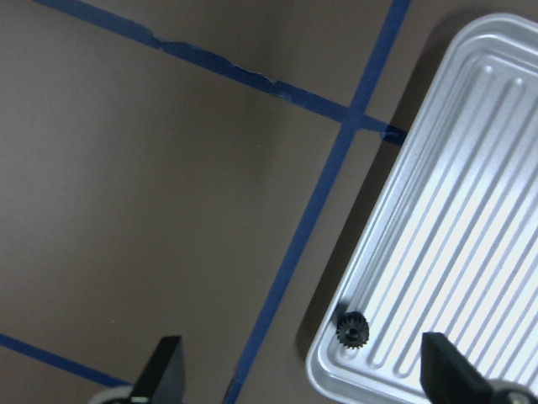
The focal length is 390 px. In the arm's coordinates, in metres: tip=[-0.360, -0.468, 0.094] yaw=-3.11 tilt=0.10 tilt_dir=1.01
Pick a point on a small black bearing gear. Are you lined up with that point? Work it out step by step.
Small black bearing gear: pixel (351, 327)
Spot straight below the gripper: (297, 264)
Error right in the picture ≈ 0.035 m
Error up in the picture ≈ -0.039 m
Picture right, in the arm's axes = (cos(yaw), sin(yaw)) = (cos(-3.11), sin(-3.11)) = (-1.000, -0.032)
Picture up, in the arm's axes = (-sin(yaw), cos(yaw)) = (0.032, -1.000)
Move = error right × picture right + error up × picture up = 0.035 × (-1.000, -0.032) + (-0.039) × (0.032, -1.000) = (-0.036, 0.038) m
Goal = tip + move = (-0.360, -0.468) + (-0.036, 0.038) = (-0.396, -0.430) m
Distance to move = √((-0.036)² + 0.038²) = 0.052 m
Lined up (within 0.02 m)? 0.052 ≥ 0.02, so no
